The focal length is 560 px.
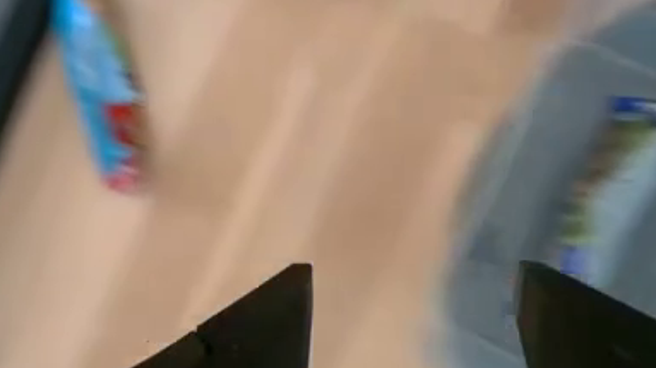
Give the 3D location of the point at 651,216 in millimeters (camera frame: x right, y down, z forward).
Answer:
(178, 18, 296)

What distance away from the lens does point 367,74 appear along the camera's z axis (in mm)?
322

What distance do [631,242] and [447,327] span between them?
11.1 cm

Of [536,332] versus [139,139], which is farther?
[139,139]

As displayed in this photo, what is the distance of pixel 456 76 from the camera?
315 mm

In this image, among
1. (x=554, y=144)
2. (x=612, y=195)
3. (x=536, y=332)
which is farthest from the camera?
(x=554, y=144)

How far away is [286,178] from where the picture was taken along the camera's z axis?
32.6cm

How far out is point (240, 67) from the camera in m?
0.331

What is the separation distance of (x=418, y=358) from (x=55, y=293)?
0.728 feet

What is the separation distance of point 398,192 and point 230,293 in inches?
4.52

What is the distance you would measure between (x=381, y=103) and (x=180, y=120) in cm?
12.0

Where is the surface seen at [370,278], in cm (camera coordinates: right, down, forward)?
(2.5, 5.4, 31.8)

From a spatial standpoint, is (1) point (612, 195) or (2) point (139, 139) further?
(2) point (139, 139)

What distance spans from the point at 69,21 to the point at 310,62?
5.49 inches

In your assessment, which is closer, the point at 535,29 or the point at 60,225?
the point at 535,29

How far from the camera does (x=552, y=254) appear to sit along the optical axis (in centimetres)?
27.7

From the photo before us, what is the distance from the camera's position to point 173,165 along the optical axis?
1.096 feet

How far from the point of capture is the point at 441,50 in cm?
31.7

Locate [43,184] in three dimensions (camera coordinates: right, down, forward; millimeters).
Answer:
(-173, 0, 343)

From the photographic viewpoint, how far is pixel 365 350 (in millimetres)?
318

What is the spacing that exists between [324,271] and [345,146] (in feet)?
0.241

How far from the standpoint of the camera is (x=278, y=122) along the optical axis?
1.073 ft

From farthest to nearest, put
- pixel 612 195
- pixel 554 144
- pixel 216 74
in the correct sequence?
pixel 216 74 > pixel 554 144 > pixel 612 195
